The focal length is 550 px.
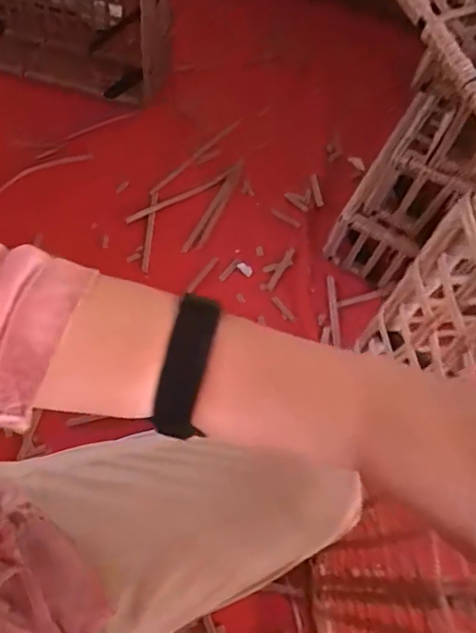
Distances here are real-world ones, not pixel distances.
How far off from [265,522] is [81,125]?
101.8 cm

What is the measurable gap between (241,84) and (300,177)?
0.991 ft

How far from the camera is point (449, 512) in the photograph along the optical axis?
0.269 meters

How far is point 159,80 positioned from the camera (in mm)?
1193

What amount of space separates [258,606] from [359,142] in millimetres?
908

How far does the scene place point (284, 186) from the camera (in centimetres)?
116.3

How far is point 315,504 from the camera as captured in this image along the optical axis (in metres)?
0.412

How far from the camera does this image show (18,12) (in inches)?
47.94

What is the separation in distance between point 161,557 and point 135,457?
7.3 cm

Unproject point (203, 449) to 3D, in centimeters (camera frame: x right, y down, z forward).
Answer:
(-3.2, 10.1, 42.8)

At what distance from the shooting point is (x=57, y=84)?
1.199 meters

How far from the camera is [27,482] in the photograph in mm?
400

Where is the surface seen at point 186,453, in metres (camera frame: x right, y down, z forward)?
(-0.045, 0.104, 0.426)

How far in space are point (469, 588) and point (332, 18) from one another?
1381mm

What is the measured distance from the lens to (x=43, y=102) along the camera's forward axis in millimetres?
1189

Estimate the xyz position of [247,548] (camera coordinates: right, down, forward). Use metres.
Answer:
(0.000, 0.163, 0.409)

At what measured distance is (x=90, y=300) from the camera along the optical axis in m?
0.276

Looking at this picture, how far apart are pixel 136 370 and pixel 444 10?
0.677 metres
